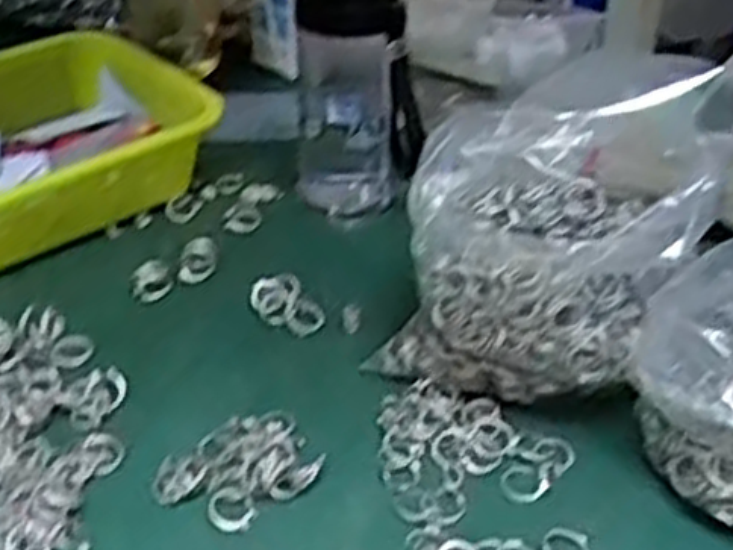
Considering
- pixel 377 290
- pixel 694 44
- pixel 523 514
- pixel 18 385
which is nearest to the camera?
pixel 523 514

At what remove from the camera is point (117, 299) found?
702mm

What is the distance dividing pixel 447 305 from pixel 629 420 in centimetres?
11.4

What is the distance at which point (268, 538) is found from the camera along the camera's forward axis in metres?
0.55

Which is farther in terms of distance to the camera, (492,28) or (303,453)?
(492,28)

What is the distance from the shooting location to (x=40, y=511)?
1.786ft

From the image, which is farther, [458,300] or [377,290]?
[377,290]

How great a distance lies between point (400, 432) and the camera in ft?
2.00

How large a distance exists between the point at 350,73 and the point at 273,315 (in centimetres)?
18.4

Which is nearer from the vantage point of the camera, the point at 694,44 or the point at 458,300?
the point at 458,300

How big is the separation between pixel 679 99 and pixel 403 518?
37.2 cm

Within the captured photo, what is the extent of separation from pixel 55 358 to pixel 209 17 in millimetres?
416

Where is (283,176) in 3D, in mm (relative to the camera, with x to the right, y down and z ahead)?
(-60, -71, 813)

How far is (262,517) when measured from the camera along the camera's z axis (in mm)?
557

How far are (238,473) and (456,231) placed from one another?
174 millimetres

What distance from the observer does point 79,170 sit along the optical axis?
2.461ft

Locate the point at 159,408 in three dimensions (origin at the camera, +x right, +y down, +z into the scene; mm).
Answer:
(-115, 74, 623)

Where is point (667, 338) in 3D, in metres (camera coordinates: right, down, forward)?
(0.147, 0.031, 0.570)

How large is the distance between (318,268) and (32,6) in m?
0.47

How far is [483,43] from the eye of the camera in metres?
0.89

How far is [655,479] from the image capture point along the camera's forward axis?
58.9 centimetres

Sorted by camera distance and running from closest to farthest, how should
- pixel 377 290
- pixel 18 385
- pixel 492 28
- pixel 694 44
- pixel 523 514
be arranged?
pixel 523 514 < pixel 18 385 < pixel 377 290 < pixel 492 28 < pixel 694 44

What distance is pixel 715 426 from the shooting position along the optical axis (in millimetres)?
554
